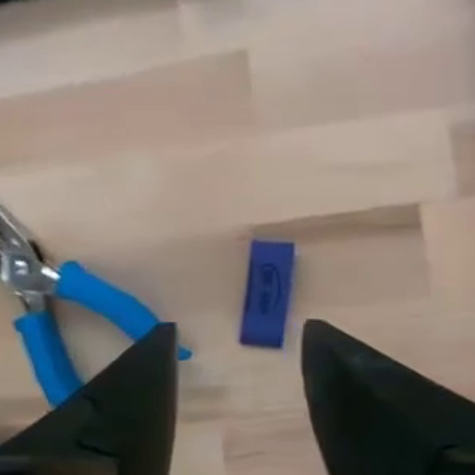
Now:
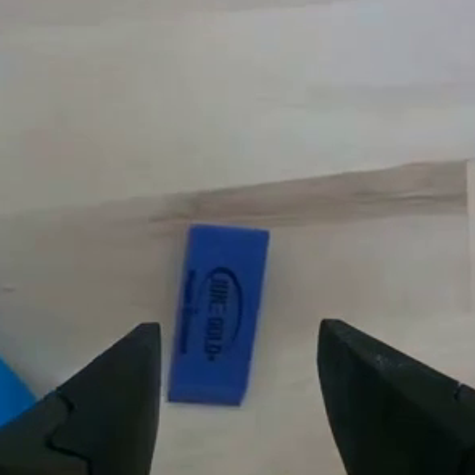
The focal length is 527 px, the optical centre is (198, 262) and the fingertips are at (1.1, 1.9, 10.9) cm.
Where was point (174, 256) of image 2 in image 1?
[244, 257]
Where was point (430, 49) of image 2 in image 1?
[392, 142]
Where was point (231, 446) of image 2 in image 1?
[277, 376]
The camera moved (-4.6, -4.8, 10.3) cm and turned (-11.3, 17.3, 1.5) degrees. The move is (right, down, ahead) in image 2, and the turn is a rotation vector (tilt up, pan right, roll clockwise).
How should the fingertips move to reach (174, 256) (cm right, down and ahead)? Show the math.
In image 1: (244, 257)
Lens distortion: small
Without the rotation = (244, 257) rotated by (11.3, -17.3, -1.5) degrees = (80, 150)
Disparity in y = 150 - 256 = -106 px
Pixels from centre = 150 - 262 = -112 px
Depth = (focal length · move down - pixels from centre · move ahead) / disparity = (527 · (-4.8) - (-112) · 10.3) / (-106) = (-2529.6 - (-1153.6)) / (-106) = -1376 / (-106) = 13.0 cm
Right of the camera = (x - centre x) · depth / focal length = (174 - 198) · 13.0 / 527 = -0.6 cm
Down from the camera = (y - centre y) · depth / focal length = (256 - 262) · 13.0 / 527 = -0.1 cm
From the fingertips = (right, down, depth) - fingertips = (-0.6, -0.1, 13.0) - (1.1, 1.9, 10.9) = (-1.7, -2.0, 2.1) cm
Between the fingers? no
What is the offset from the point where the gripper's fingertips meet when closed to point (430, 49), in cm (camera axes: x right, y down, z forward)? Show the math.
In image 1: (392, 142)
Lens distortion: small
Without the rotation = (392, 142) rotated by (11.3, -17.3, -1.5) degrees = (227, 34)
Disparity in x = 227 - 430 = -203 px
Pixels from centre = 227 - 198 = 29 px
Depth = (focal length · move right - pixels from centre · move ahead) / disparity = (527 · (-4.6) - 29 · 10.3) / (-203) = (-2424.2 - 298.7) / (-203) = -2722.9 / (-203) = 13.4 cm
Right of the camera = (x - centre x) · depth / focal length = (430 - 198) · 13.4 / 527 = 5.9 cm
Down from the camera = (y - centre y) · depth / focal length = (49 - 262) · 13.4 / 527 = -5.4 cm
From the fingertips = (right, down, depth) - fingertips = (5.9, -5.4, 13.4) - (1.1, 1.9, 10.9) = (4.8, -7.3, 2.5) cm
Between the fingers? no
